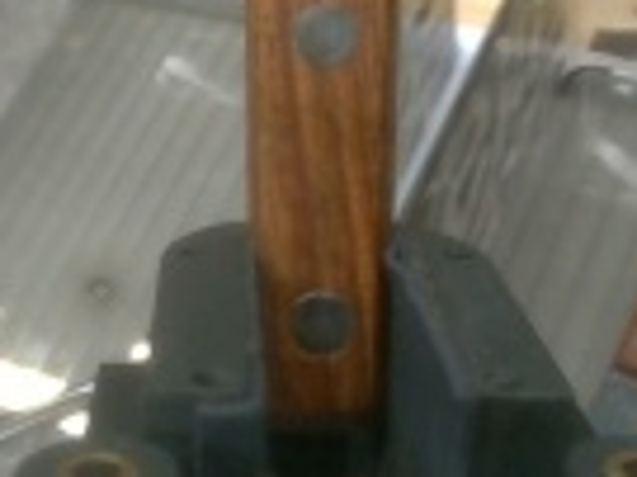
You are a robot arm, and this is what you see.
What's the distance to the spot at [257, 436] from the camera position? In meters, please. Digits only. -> 0.072
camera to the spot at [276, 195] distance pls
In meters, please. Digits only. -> 0.082
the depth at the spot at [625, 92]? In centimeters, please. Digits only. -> 33.6
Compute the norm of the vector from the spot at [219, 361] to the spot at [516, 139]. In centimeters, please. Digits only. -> 24.5
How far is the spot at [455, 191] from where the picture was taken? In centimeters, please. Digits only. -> 26.1
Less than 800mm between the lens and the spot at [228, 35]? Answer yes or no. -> Yes
